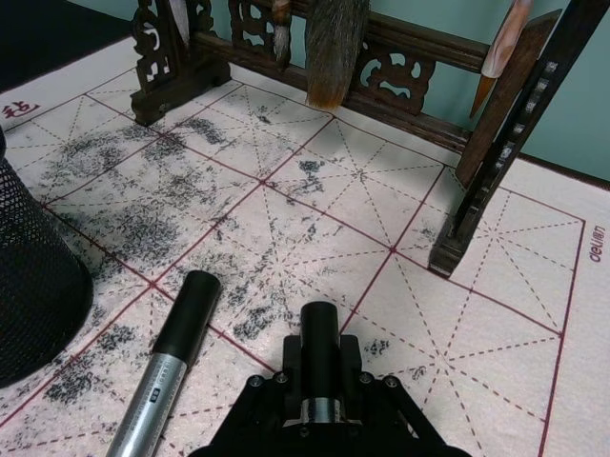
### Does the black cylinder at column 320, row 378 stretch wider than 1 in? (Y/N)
N.

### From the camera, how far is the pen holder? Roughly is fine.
6 in.

